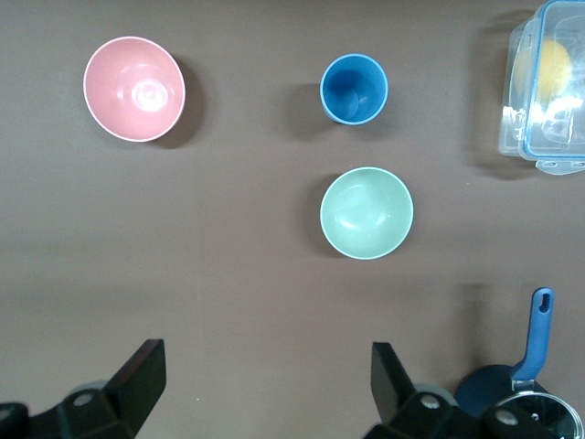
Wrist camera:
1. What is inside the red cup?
There's no red cup; the cup is blue, and it looks empty.
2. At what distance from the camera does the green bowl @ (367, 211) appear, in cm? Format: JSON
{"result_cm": 56.1}
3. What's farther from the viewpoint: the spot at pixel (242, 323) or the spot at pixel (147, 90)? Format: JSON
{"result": "spot at pixel (242, 323)"}
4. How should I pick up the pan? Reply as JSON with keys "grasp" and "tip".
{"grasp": "blue handle", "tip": "grip the handle firmly and keep the pan level while lifting"}
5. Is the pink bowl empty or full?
Empty
